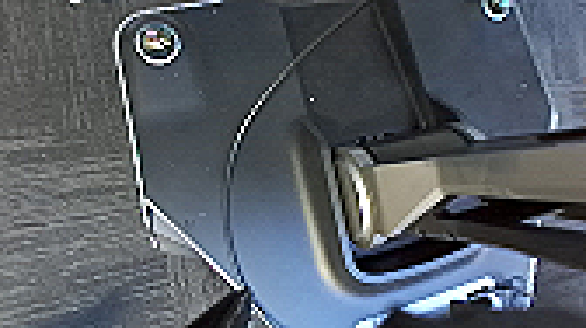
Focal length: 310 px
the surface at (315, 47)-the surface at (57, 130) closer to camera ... The surface at (315, 47).
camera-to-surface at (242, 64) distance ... 41.5cm.
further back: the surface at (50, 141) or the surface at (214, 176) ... The surface at (50, 141).
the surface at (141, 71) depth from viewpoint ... 38.5cm.
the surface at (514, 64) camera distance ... 51.2cm.
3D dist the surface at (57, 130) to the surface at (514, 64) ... 85.4cm.
